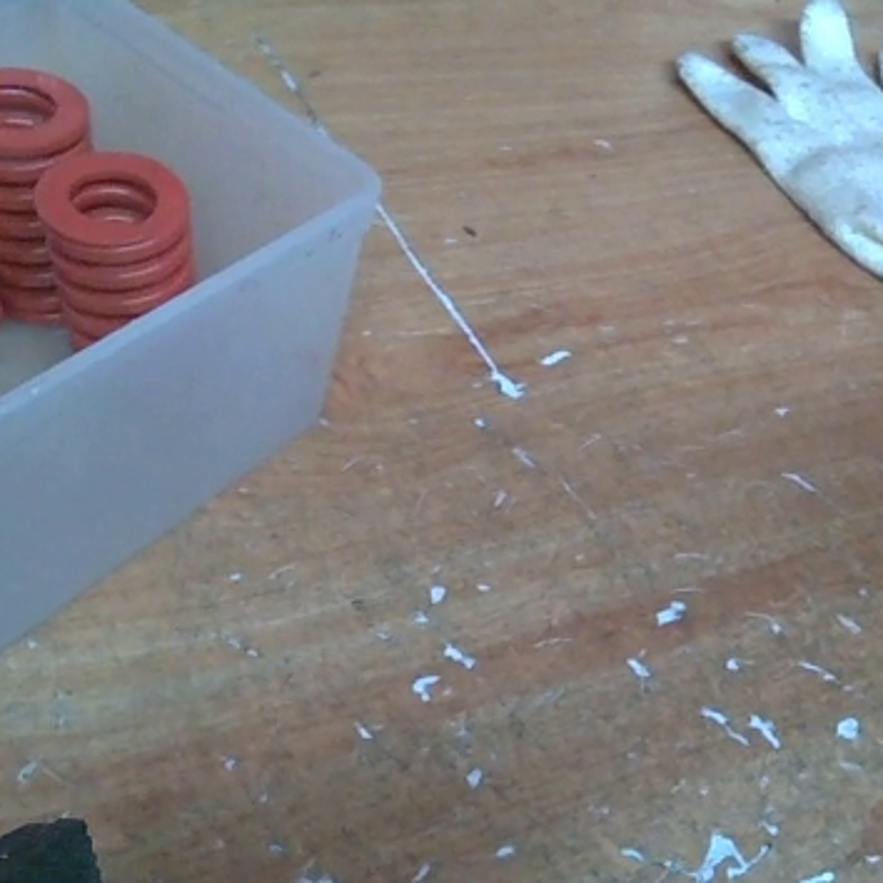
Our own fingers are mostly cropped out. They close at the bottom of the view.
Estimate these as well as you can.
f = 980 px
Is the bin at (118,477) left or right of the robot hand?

left

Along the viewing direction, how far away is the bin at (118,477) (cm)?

approximately 18.3 centimetres

